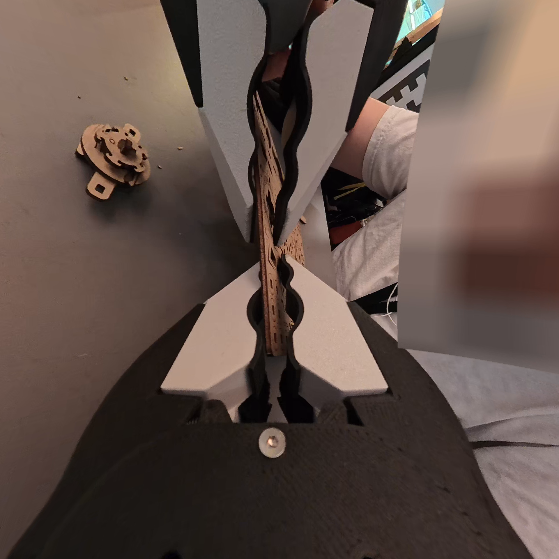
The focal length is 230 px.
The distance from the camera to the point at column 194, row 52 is 3.4 in.
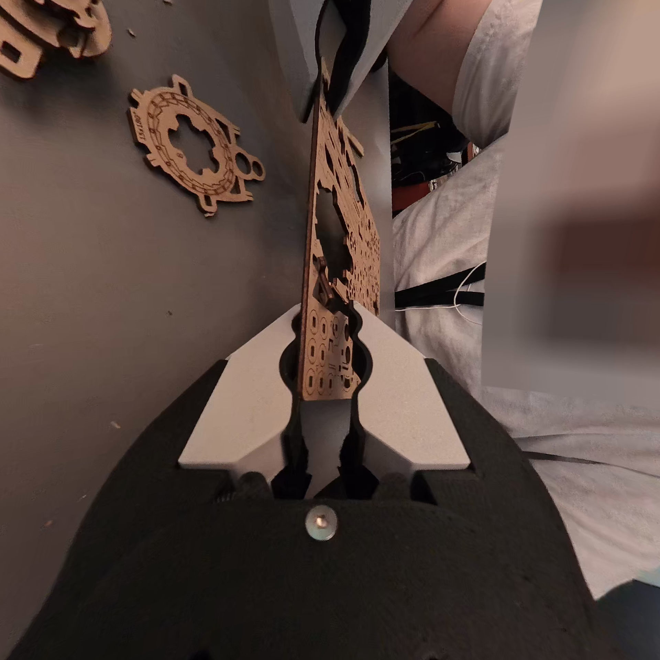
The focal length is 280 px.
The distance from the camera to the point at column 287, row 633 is 1.5 in.
